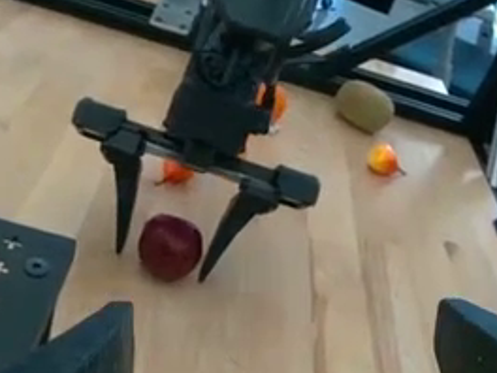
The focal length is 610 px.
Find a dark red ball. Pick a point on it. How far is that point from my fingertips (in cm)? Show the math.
Where the fingertips would meet: at (285, 321), depth ≈ 11.0 cm
Dark red ball: at (172, 238), depth ≈ 43.2 cm
Forward = object depth - fingertip depth = 43.2 - 11.0 = 32.2 cm
Right of the fingertips ≈ -5.0 cm
Down from the fingertips ≈ -0.3 cm
Straight-line distance = √(forward² + right² + down²) = √(32.2² + (-5.0)² + (-0.3)²) = 32.6 cm
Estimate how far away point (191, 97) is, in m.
0.41
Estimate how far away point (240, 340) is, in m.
0.43
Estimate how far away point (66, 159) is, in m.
0.53
